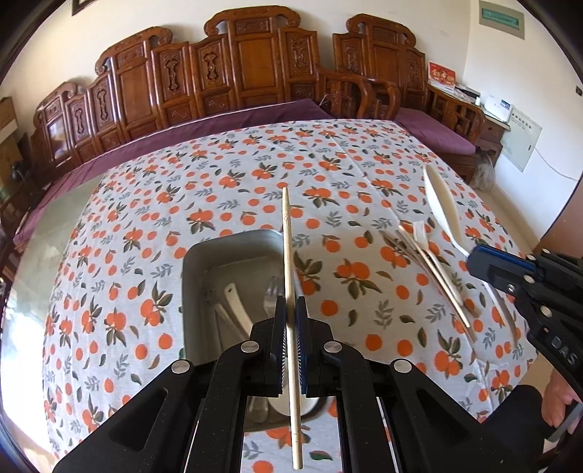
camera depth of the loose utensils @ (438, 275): 265 millimetres
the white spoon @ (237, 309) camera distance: 229 millimetres
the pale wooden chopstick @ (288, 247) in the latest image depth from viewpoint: 144 millimetres
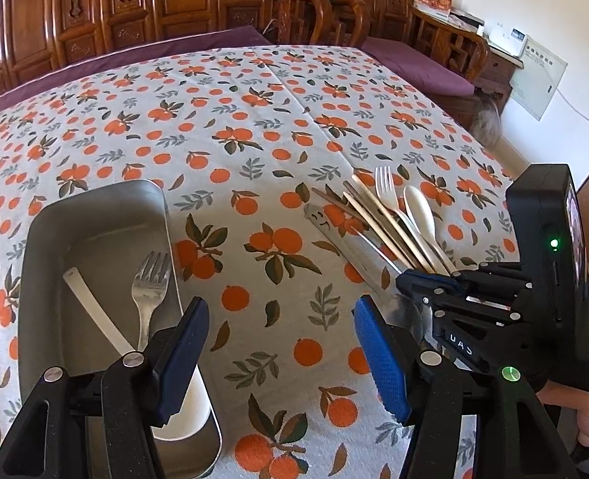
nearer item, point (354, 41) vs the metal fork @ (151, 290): the metal fork @ (151, 290)
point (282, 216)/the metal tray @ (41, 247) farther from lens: point (282, 216)
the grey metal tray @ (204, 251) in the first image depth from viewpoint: 259 millimetres
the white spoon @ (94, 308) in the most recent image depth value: 163 millimetres
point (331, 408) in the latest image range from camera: 175 millimetres
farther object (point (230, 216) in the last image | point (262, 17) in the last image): point (262, 17) in the last image
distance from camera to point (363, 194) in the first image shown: 382 millimetres
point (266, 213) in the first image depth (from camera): 355 millimetres
